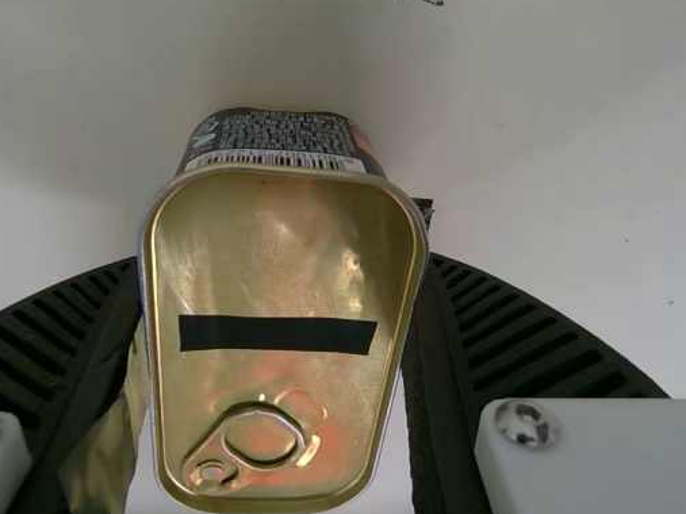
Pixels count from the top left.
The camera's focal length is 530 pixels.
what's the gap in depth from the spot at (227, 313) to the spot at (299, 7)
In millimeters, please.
From the viewpoint, the spot at (299, 7) is farther than the spot at (227, 313) by approximately 21 mm.
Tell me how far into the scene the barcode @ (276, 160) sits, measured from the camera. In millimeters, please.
In this image, the depth of the barcode @ (276, 160) is roughly 98 mm.
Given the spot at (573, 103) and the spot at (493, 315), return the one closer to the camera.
From the camera's viewpoint, the closer of the spot at (573, 103) and the spot at (493, 315) is the spot at (493, 315).
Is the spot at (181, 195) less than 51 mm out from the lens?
No
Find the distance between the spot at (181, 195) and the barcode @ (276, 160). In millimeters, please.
The estimated distance from the barcode @ (276, 160) to the spot at (181, 195) is 19 mm.
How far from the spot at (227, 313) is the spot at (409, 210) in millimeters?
distance from the spot at (409, 210) to the spot at (227, 313) is roughly 41 mm
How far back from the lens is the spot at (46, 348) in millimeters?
The z-distance from the camera to the spot at (46, 348) is 88 mm.
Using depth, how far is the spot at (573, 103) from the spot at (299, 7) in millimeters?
The spot at (573, 103) and the spot at (299, 7) sit about 81 mm from each other.
